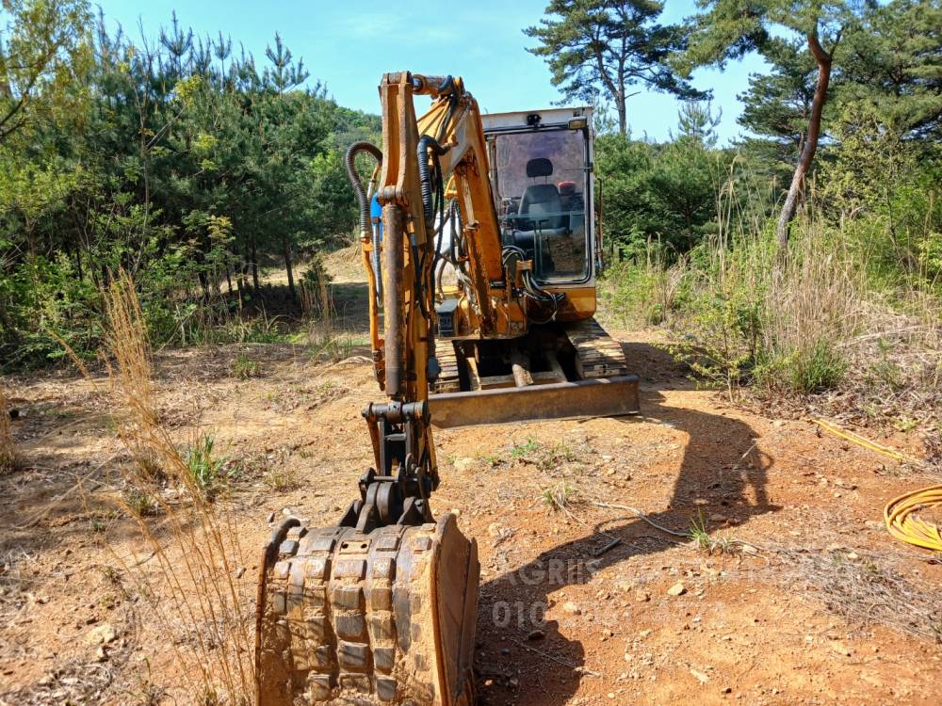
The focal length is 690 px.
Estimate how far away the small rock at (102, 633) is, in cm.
315.8
